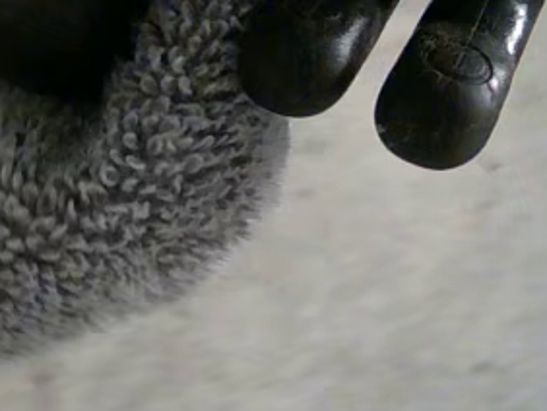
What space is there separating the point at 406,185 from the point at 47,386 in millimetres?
392

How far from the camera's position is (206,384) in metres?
0.603

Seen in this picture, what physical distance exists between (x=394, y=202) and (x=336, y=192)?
0.222 ft

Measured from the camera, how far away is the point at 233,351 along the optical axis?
622 millimetres

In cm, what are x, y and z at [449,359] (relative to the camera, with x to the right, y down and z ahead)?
(16.2, 14.3, 74.0)

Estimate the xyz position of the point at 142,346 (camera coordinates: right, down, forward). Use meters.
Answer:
(-0.100, 0.107, 0.581)

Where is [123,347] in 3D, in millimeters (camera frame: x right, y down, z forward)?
(-114, 107, 573)

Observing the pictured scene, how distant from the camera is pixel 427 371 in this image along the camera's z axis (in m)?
0.723

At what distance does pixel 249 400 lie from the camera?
62.1 centimetres

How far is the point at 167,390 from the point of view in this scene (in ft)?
1.920

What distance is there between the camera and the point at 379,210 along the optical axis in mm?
732

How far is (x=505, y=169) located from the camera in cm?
84.7

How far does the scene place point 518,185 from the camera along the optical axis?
85.2 cm

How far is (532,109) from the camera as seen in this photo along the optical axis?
35.38 inches

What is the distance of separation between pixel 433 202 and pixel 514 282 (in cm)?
12.8
